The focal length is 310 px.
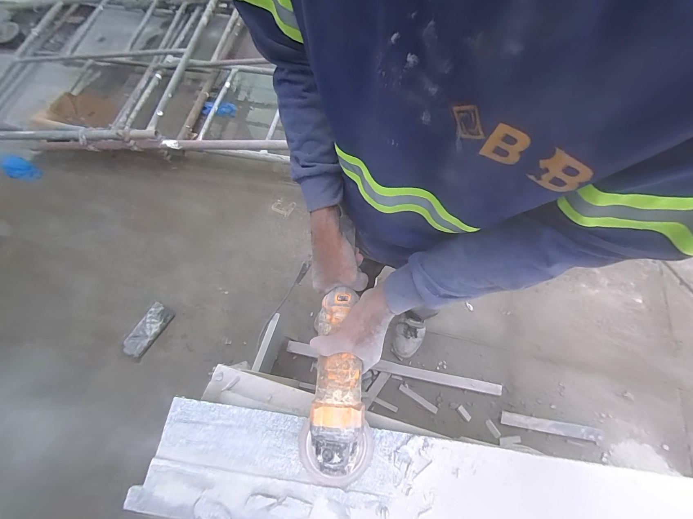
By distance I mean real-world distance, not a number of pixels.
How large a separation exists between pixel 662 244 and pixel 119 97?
2479mm

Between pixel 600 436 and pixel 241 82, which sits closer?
pixel 600 436

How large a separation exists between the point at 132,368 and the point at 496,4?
1613 millimetres

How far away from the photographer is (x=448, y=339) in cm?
127.4

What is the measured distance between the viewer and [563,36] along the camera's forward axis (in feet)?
0.47

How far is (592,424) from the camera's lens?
115.1cm

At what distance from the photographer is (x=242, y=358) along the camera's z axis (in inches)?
50.30

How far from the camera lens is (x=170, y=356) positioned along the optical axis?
50.60 inches

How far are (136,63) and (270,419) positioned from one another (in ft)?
7.99

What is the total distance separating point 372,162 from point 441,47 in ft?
0.44

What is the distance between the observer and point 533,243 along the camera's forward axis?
31.1cm

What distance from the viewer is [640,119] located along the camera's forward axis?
0.15 meters

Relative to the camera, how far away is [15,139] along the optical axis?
160.2cm

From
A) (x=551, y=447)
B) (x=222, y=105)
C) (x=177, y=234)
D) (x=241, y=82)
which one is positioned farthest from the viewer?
(x=241, y=82)

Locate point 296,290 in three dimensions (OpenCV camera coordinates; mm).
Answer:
(-218, 137, 1372)

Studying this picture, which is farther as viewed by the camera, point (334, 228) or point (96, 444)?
point (96, 444)

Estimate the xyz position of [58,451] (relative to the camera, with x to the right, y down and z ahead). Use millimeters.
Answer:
(-1073, 714, 1165)

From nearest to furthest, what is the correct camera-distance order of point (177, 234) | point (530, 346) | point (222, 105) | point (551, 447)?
point (551, 447) → point (530, 346) → point (177, 234) → point (222, 105)

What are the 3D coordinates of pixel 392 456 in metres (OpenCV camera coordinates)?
(0.069, 0.294, 0.467)

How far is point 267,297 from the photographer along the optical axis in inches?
54.19

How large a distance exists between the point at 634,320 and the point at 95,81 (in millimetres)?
3103

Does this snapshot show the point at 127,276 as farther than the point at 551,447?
Yes

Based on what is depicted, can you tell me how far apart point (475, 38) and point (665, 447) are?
1.62 metres
